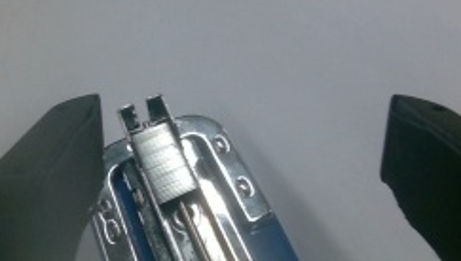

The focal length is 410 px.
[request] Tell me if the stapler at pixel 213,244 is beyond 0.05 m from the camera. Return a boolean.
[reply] True
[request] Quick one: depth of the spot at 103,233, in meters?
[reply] Seen from the camera, the spot at 103,233 lies at a depth of 0.131 m.
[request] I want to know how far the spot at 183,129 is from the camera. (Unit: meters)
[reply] The depth of the spot at 183,129 is 0.145 m.
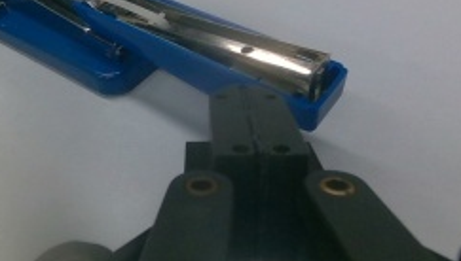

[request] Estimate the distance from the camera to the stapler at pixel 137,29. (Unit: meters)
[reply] The stapler at pixel 137,29 lies at roughly 0.154 m from the camera.
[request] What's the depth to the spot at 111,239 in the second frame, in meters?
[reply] The camera is separated from the spot at 111,239 in the second frame by 0.133 m.
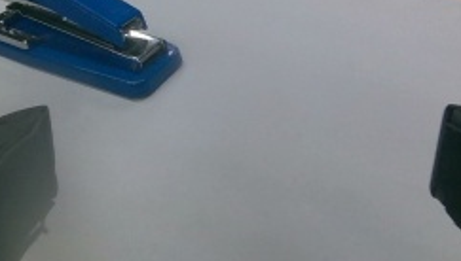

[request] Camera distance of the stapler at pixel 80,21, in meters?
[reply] The photo places the stapler at pixel 80,21 at a depth of 0.228 m.
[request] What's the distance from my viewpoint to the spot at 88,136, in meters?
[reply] The spot at 88,136 is at a depth of 0.208 m.
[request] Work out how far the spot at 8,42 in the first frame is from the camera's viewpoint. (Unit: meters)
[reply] Looking through the camera, the spot at 8,42 in the first frame is about 0.188 m away.
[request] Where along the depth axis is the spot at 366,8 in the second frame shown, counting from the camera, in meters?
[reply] The spot at 366,8 in the second frame shown lies at roughly 0.217 m from the camera.
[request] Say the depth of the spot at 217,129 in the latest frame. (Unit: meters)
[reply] The distance from the camera to the spot at 217,129 in the latest frame is 0.215 m.
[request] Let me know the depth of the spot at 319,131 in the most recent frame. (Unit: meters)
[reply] In camera coordinates, the spot at 319,131 in the most recent frame has a depth of 0.215 m.
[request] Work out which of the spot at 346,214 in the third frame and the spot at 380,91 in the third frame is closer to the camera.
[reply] When the spot at 346,214 in the third frame and the spot at 380,91 in the third frame are compared by distance to the camera, the closer is the spot at 346,214 in the third frame.
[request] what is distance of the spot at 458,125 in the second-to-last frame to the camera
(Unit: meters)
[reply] The distance between the lens and the spot at 458,125 in the second-to-last frame is 0.165 m.
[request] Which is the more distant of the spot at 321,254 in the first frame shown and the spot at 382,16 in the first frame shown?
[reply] Of the spot at 321,254 in the first frame shown and the spot at 382,16 in the first frame shown, the one farther from the camera is the spot at 382,16 in the first frame shown.
